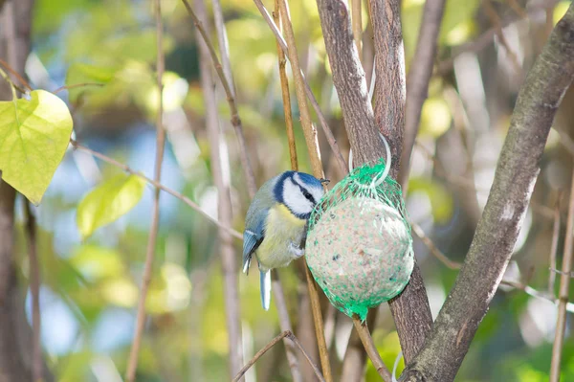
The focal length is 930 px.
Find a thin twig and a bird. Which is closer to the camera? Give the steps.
Thin twig: at (156, 185), depth ≈ 69.6 cm
Bird: at (278, 223), depth ≈ 79.2 cm
Depths: 69.6 < 79.2
Closer to the camera: thin twig
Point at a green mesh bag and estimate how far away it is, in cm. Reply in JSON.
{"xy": [361, 241], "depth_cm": 58.5}
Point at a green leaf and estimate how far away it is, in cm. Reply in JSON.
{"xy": [108, 202], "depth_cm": 70.6}
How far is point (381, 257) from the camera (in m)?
0.58
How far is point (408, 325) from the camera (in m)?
0.58
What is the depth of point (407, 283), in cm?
58.6
